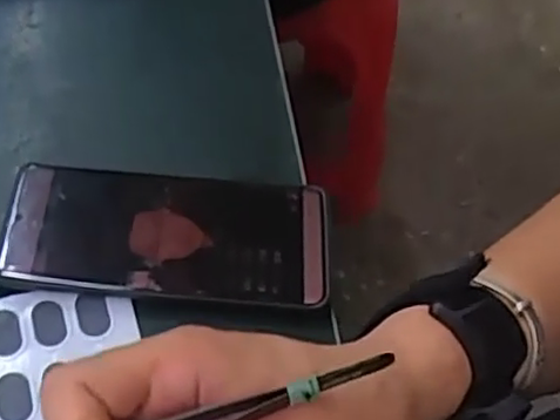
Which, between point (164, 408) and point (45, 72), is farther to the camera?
point (45, 72)

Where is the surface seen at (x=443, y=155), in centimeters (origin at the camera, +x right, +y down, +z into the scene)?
(26.9, -9.1, 134.4)

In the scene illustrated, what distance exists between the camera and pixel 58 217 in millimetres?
376

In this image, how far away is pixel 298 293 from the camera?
369 mm

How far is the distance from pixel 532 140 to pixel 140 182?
1.148 metres

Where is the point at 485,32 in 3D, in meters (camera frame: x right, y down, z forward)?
(0.397, -0.349, 1.593)

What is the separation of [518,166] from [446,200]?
15.1 centimetres

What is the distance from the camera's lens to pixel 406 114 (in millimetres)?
1345

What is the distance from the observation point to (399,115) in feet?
4.386

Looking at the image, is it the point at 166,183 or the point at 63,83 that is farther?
the point at 63,83

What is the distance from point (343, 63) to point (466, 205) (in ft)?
1.077

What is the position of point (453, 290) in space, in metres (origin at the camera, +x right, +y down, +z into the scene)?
(0.065, 0.031, 0.301)

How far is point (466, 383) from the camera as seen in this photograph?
283 millimetres

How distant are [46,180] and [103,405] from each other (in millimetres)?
207

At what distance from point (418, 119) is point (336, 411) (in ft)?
3.784

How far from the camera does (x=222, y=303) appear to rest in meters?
0.362

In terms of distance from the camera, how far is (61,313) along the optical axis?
0.353 metres

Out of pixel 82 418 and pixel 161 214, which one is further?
pixel 161 214

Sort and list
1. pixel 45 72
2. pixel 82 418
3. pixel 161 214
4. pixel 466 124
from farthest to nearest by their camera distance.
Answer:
1. pixel 466 124
2. pixel 45 72
3. pixel 161 214
4. pixel 82 418

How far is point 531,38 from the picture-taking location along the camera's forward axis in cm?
162.9

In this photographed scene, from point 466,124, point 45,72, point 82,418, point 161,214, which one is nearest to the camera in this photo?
point 82,418

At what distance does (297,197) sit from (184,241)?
6.7cm

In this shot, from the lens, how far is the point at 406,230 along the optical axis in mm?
1326
